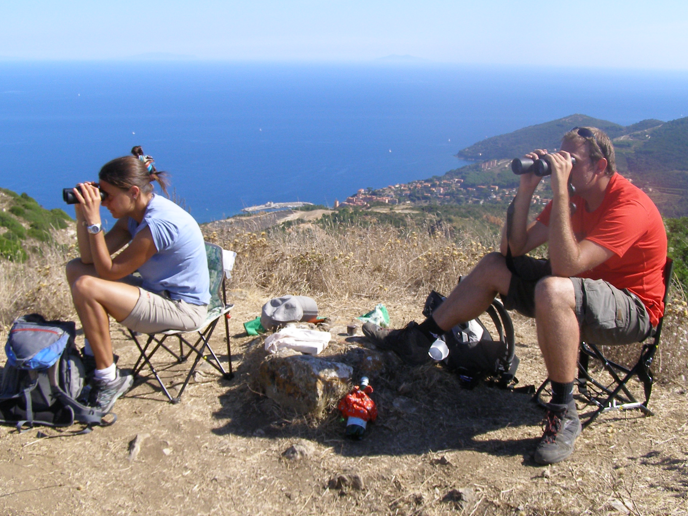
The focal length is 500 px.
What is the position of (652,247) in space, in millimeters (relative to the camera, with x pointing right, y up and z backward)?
(1491, 52, -2411)

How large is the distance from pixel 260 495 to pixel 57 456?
3.47ft

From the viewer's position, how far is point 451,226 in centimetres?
663

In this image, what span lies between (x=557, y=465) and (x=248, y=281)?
3.40m

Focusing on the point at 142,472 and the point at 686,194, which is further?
the point at 686,194

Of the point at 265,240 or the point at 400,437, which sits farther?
the point at 265,240

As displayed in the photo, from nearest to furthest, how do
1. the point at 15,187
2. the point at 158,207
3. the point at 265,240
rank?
the point at 158,207, the point at 265,240, the point at 15,187

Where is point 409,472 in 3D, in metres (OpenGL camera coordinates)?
(0.30, -0.97, -2.30)

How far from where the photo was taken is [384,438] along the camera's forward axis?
2.58m

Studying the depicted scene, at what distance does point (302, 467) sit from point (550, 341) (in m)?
1.28

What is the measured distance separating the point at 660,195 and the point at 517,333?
16.7 metres

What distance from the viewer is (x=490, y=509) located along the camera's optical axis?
201 cm

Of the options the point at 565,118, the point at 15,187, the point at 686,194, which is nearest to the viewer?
the point at 686,194

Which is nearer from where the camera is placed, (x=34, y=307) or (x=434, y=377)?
(x=434, y=377)

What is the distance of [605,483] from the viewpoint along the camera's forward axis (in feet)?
6.91

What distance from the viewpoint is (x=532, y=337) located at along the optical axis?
12.6 ft

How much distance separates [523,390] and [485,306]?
65 centimetres

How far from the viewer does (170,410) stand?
2.89 metres

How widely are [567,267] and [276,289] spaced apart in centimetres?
310

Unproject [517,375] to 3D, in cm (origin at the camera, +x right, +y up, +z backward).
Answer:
(110, -74, -321)

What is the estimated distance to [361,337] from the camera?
340 centimetres

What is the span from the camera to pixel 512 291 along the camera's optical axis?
2.51m

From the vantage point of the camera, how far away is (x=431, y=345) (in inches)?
108
